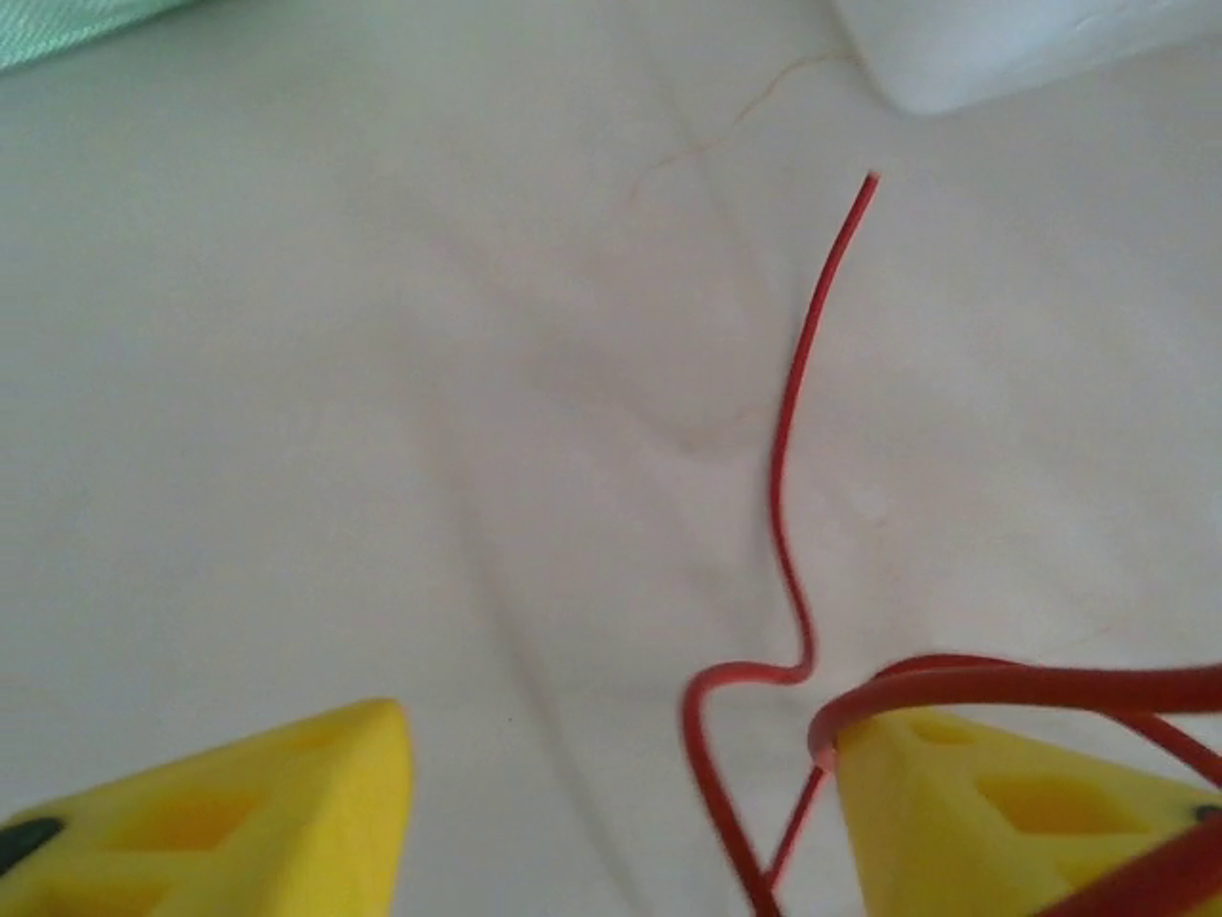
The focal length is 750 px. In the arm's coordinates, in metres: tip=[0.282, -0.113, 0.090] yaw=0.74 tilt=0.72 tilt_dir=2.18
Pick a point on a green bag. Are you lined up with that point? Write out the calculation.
Green bag: at (31, 33)
Spot straight below the gripper: (587, 703)
Offset right in the image: about -0.132 m
Offset up in the image: about 0.152 m
Image right, in the arm's axes = (cos(yaw), sin(yaw)) = (cos(0.74), sin(0.74)) = (0.738, 0.674)
Image up, in the arm's axes = (-sin(yaw), cos(yaw)) = (-0.674, 0.738)
Move = offset right * image right + offset up * image up = -0.132 * (0.738, 0.674) + 0.152 * (-0.674, 0.738) = (-0.200, 0.023) m
New position = tip + move = (0.282, -0.113) + (-0.200, 0.023) = (0.082, -0.090) m
Length of the move = sqrt((-0.200)^2 + 0.023^2) = 0.201 m
Lined up (within 0.02 m)? 0.201 >= 0.02, so no
